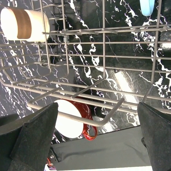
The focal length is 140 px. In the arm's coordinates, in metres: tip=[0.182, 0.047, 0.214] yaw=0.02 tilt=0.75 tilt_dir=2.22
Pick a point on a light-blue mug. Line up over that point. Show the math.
Light-blue mug: at (147, 7)
Spot straight below the gripper: (141, 72)
Gap right in the image ≈ 0.018 m
Gap up in the image ≈ 0.118 m
Image right, in the arm's axes = (cos(yaw), sin(yaw)) = (cos(0.02), sin(0.02)) = (1.000, 0.020)
Image up, in the arm's axes = (-sin(yaw), cos(yaw)) = (-0.020, 1.000)
Move = gap right × image right + gap up × image up = 0.018 × (1.000, 0.020) + 0.118 × (-0.020, 1.000) = (0.016, 0.118) m
Goal = tip + move = (0.182, 0.047) + (0.016, 0.118) = (0.198, 0.165) m
Distance to move = √(0.016² + 0.118²) = 0.119 m
Already lined up (within 0.02 m)? 0.119 ≥ 0.02, so no
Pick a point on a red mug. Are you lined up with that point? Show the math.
Red mug: at (68, 128)
Spot straight below the gripper: (141, 72)
Gap right in the image ≈ -0.161 m
Gap up in the image ≈ -0.150 m
Image right, in the arm's axes = (cos(yaw), sin(yaw)) = (cos(0.02), sin(0.02)) = (1.000, 0.020)
Image up, in the arm's axes = (-sin(yaw), cos(yaw)) = (-0.020, 1.000)
Move = gap right × image right + gap up × image up = -0.161 × (1.000, 0.020) + (-0.150) × (-0.020, 1.000) = (-0.158, -0.153) m
Goal = tip + move = (0.182, 0.047) + (-0.158, -0.153) = (0.024, -0.106) m
Distance to move = √((-0.158)² + (-0.153)²) = 0.220 m
Lined up (within 0.02 m)? 0.220 ≥ 0.02, so no
